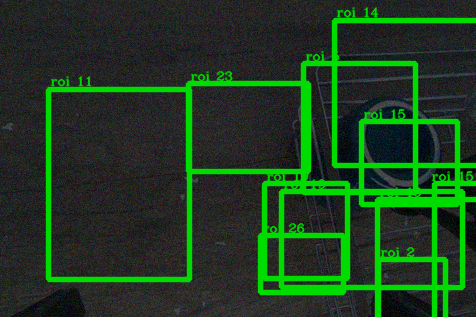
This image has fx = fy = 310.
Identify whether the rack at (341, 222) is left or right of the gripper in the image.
Right

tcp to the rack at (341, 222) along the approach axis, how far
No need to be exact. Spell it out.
Twelve centimetres

